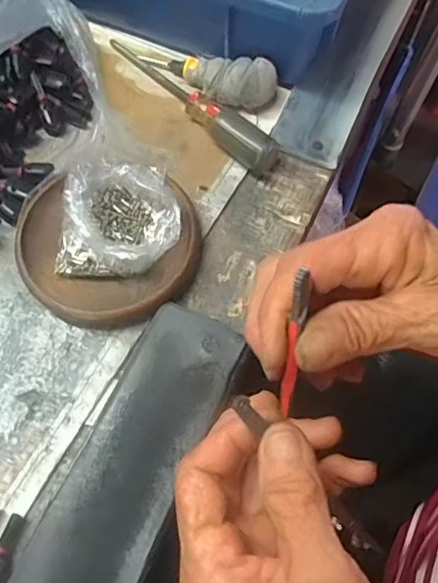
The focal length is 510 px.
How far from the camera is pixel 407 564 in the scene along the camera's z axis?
31.1 centimetres

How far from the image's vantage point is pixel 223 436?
19.2 cm

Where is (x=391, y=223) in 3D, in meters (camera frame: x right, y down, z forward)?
(0.063, -0.024, 0.198)

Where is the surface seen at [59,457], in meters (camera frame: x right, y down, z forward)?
(-0.092, 0.096, 0.281)

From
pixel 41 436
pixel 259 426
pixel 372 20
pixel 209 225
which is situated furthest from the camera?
pixel 372 20

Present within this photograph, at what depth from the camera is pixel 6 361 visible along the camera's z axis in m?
0.305

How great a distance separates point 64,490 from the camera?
266 millimetres

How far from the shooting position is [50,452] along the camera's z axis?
0.282 metres

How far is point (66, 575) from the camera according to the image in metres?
0.244

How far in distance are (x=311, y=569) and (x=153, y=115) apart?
1.090 feet

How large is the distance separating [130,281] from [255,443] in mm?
159

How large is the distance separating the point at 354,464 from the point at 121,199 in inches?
8.54

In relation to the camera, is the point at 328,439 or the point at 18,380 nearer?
the point at 328,439

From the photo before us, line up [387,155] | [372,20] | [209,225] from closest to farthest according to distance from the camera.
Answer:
1. [209,225]
2. [372,20]
3. [387,155]

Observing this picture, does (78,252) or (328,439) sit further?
(78,252)

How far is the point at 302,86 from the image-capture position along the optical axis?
0.393 m

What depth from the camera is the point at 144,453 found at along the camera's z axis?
27.2 cm

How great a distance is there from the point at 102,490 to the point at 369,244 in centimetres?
18.2

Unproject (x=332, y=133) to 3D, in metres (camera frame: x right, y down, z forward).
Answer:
(0.078, -0.110, 0.379)

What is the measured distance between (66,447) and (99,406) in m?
0.030

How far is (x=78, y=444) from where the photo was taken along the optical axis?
0.285 metres

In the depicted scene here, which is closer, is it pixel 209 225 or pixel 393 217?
pixel 393 217
